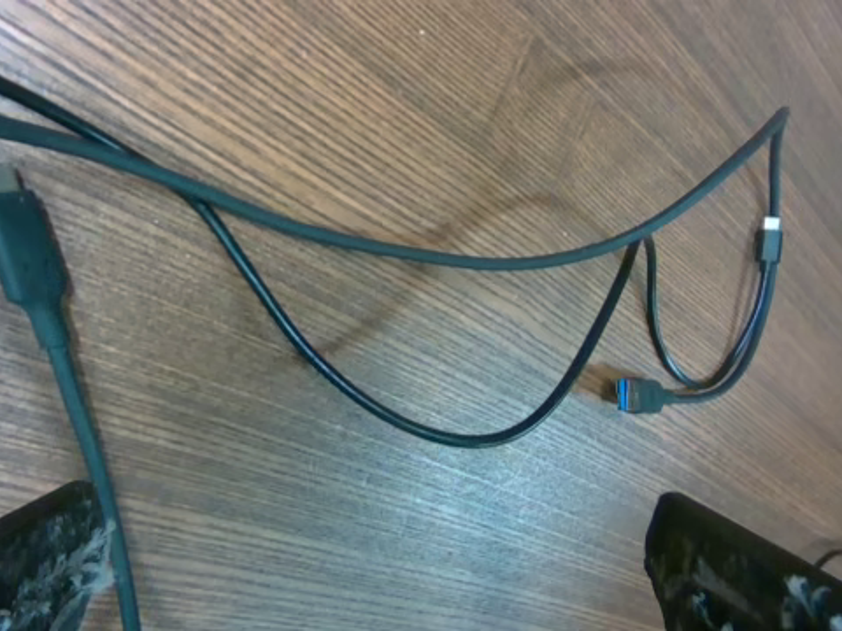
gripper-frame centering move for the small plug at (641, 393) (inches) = right: 4.2, down: 2.3
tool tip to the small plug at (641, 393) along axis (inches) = 4.9
